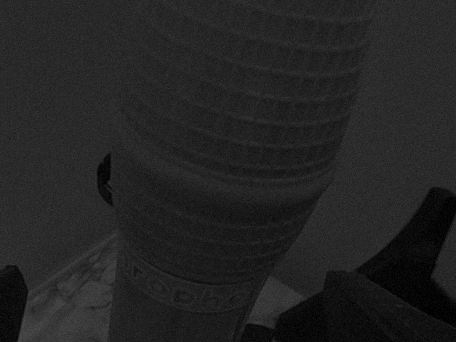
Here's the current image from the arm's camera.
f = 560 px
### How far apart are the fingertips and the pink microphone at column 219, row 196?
5.9 cm

